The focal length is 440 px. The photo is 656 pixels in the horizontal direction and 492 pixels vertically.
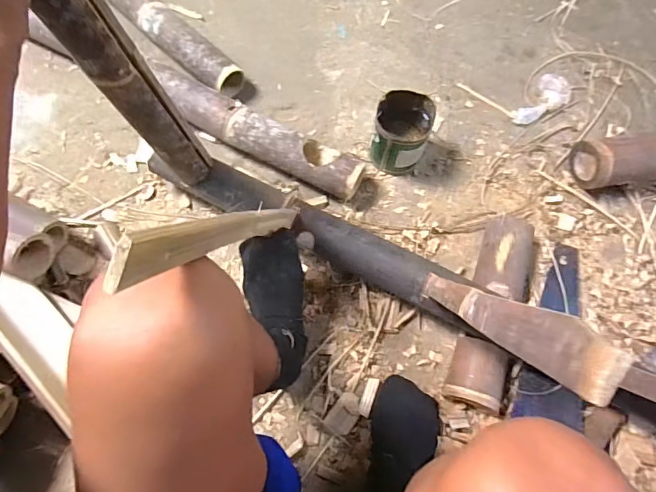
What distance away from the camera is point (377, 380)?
0.695m

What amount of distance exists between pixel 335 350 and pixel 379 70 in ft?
1.811

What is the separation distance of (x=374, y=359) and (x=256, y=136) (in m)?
0.421

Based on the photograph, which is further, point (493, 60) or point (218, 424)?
point (493, 60)

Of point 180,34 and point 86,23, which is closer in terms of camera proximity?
point 86,23

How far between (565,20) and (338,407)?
0.892m

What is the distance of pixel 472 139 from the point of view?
2.725 ft

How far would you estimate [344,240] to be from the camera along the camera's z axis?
2.201ft

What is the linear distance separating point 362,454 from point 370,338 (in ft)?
0.565

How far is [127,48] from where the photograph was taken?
46.8cm

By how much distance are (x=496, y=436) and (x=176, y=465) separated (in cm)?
18.8

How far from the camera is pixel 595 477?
22.0 cm

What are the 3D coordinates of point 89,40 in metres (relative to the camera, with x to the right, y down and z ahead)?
(-0.228, -0.197, 0.422)

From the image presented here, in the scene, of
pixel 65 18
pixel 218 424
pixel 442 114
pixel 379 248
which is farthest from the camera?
pixel 442 114

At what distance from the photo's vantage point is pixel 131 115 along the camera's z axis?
1.739 feet

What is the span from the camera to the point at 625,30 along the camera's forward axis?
2.985 feet

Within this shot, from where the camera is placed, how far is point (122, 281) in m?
0.188

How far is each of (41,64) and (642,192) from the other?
117.3 centimetres

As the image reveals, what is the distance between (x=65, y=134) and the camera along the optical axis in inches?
32.72

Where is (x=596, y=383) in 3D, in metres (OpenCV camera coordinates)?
(0.094, 0.048, 0.155)

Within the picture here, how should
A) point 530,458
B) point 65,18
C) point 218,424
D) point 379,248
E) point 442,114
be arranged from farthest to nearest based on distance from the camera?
1. point 442,114
2. point 379,248
3. point 65,18
4. point 218,424
5. point 530,458

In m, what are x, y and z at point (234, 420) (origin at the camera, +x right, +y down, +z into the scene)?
(-0.070, 0.131, 0.331)

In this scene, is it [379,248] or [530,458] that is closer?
[530,458]
